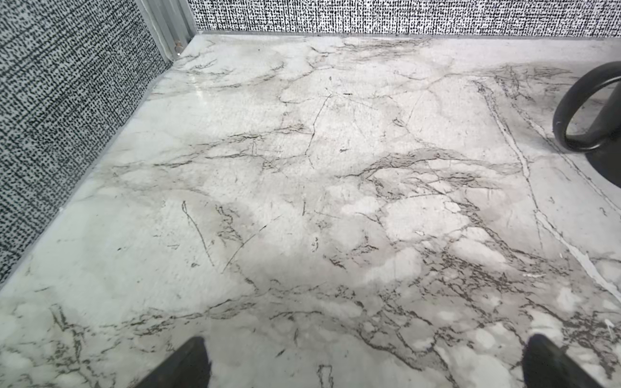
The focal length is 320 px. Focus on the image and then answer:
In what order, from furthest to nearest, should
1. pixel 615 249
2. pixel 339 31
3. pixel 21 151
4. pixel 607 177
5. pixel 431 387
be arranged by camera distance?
pixel 339 31, pixel 21 151, pixel 607 177, pixel 615 249, pixel 431 387

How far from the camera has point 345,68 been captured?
32.0 centimetres

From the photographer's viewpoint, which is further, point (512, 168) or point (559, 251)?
point (512, 168)

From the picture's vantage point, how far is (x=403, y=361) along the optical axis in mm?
167

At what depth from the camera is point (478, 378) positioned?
6.19 inches

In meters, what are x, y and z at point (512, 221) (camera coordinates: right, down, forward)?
(0.138, 0.018, 0.201)

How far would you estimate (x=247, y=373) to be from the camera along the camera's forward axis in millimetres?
176

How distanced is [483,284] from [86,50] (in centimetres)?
39.8

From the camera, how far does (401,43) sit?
0.345 m

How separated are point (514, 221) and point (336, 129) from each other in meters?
0.151

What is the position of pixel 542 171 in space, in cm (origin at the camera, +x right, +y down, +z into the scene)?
(17.7, -1.6, 22.0)

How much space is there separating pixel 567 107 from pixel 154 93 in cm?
35.0

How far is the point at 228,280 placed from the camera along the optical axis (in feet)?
0.679

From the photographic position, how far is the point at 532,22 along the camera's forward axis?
35.3cm

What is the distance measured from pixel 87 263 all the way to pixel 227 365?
0.114 metres

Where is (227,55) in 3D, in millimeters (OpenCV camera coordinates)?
(-88, -144, 359)

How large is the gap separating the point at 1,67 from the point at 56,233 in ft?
0.445

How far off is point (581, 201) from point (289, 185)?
0.211m

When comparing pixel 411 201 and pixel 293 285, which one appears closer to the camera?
pixel 293 285

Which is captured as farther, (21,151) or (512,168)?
(21,151)

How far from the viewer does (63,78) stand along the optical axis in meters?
0.319

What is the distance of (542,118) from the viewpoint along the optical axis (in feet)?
0.828

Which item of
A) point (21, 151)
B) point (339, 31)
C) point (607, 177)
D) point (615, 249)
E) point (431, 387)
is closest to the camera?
point (431, 387)
